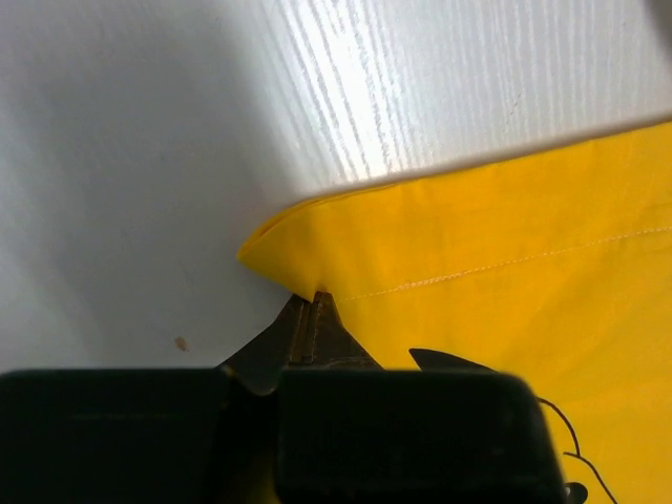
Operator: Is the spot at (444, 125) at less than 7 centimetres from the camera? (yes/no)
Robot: no
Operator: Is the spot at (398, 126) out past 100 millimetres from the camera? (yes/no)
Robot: yes
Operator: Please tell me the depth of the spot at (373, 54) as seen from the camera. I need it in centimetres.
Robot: about 12.1 centimetres
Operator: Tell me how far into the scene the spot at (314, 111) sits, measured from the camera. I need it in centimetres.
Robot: about 12.4 centimetres
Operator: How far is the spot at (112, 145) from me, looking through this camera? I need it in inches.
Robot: about 4.6 inches
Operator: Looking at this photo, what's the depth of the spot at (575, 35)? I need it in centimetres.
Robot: about 12.9 centimetres
